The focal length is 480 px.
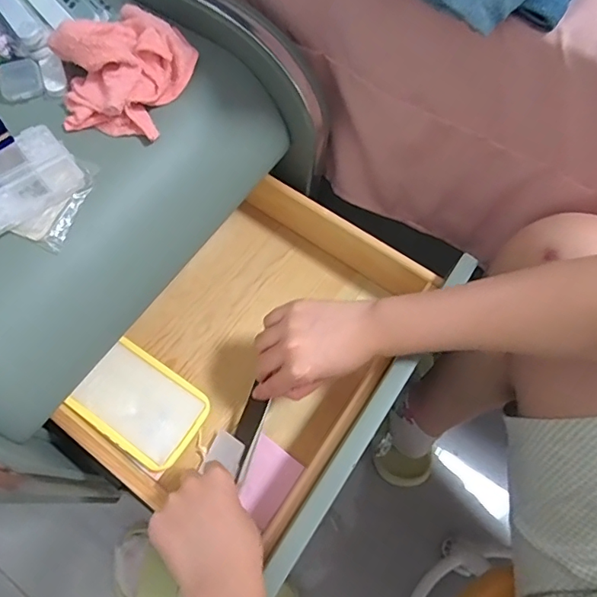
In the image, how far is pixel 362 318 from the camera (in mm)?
414

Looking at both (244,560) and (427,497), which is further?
(427,497)

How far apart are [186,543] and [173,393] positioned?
18.0 centimetres

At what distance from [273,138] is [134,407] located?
0.305 meters

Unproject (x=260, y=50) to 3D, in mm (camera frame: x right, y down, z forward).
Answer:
(-35, -226, 428)

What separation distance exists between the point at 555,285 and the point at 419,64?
22.0 cm

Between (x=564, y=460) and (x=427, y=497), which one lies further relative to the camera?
(x=427, y=497)

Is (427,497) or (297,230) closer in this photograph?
(297,230)

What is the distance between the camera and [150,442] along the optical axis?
469 millimetres

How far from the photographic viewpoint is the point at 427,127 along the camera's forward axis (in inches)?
18.61

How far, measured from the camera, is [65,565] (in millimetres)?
683

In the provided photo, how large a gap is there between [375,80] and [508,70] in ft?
0.376

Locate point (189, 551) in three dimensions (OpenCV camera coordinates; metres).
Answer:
(-0.074, 0.168, 0.326)

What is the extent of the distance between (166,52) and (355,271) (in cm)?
30.8

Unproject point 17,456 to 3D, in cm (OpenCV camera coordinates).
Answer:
(-21.0, 11.7, 34.9)

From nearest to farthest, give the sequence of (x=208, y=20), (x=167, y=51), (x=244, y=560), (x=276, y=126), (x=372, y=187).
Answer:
1. (x=244, y=560)
2. (x=167, y=51)
3. (x=208, y=20)
4. (x=276, y=126)
5. (x=372, y=187)

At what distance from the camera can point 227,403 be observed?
0.502 metres

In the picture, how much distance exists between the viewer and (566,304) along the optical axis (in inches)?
14.19

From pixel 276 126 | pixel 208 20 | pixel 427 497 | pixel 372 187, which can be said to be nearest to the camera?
pixel 208 20

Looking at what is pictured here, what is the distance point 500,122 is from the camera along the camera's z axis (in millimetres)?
434

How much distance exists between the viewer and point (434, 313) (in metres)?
0.398

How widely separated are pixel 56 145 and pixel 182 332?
0.767 ft

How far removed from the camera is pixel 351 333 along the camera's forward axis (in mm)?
412
